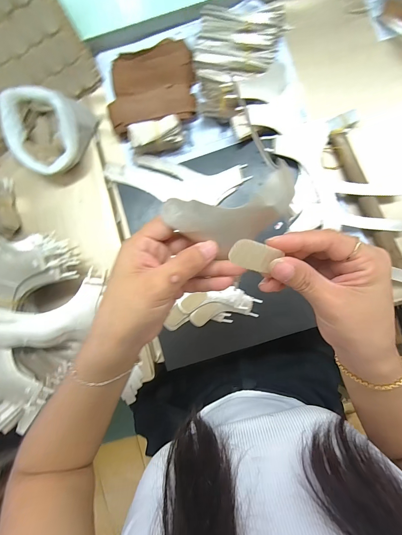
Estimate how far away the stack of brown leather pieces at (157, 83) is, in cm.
43.9
